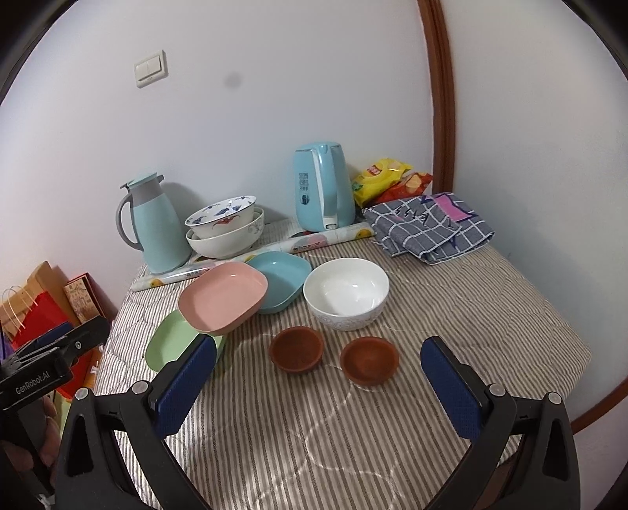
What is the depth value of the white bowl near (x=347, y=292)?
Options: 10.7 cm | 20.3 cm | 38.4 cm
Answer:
38.4 cm
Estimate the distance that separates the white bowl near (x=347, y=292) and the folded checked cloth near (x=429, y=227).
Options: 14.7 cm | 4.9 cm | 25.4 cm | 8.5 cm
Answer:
25.4 cm
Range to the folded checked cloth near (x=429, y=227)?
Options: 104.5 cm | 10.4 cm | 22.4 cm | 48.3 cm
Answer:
48.3 cm
